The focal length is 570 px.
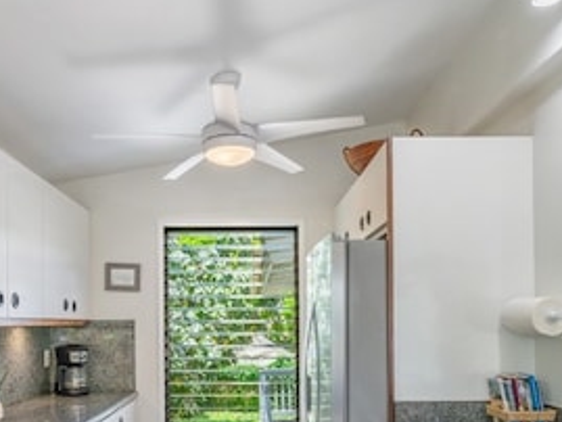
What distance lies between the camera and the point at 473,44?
3118mm

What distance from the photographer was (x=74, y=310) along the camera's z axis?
363 cm

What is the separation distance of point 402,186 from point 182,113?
1.35 m

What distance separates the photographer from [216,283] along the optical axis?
4.22m

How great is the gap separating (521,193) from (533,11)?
0.73m

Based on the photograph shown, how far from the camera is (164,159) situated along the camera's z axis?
13.7ft

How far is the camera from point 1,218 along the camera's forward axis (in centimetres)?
253

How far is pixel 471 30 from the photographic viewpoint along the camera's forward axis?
3.04 metres

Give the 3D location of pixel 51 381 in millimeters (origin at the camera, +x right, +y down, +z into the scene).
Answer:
(-1624, 1207, 3791)

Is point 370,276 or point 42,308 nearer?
point 370,276

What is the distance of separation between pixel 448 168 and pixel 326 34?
2.63ft

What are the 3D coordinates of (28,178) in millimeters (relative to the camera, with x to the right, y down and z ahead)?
(-1301, -144, 2925)

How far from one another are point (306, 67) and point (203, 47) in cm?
64

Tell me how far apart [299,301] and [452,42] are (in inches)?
78.3

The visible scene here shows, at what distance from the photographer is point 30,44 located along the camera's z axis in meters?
2.31

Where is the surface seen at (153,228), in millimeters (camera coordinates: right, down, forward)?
(-951, 160, 4197)

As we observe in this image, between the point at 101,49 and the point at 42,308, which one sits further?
the point at 42,308

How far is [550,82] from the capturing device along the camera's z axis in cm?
257

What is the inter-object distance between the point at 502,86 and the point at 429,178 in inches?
20.5

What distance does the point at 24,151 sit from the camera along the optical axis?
3460 millimetres
